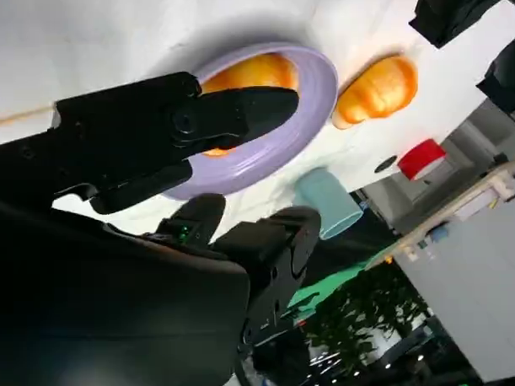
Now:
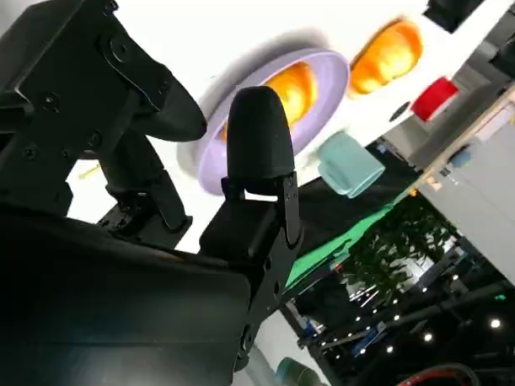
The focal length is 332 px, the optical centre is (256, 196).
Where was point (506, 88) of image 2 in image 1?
[488, 171]
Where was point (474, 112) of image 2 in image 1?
[456, 190]
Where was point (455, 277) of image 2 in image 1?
[420, 358]
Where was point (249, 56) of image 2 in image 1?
[228, 34]
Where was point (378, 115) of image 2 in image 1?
[363, 158]
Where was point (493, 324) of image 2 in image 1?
out of view
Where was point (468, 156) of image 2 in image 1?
[446, 233]
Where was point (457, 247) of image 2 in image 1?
[425, 326]
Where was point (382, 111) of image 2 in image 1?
[368, 155]
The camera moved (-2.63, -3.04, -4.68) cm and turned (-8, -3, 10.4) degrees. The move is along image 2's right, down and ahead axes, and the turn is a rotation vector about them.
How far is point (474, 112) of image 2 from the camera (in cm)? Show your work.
Match in image 1: (456, 190)
Lens distortion: small
Corrected for the turn = (456, 190) rotated by (8, 3, -10.4) degrees = (476, 103)
Parallax in y = 103 - 112 = -9 px, too small to triangulate
Depth ≈ 182.2 cm
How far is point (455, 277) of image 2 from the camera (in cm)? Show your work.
Match in image 1: (420, 358)
Lens distortion: small
Corrected for the turn = (420, 358) rotated by (8, 3, -10.4) degrees = (455, 276)
Parallax in y = 276 - 277 = -1 px, too small to triangulate
Depth ≈ 420.1 cm
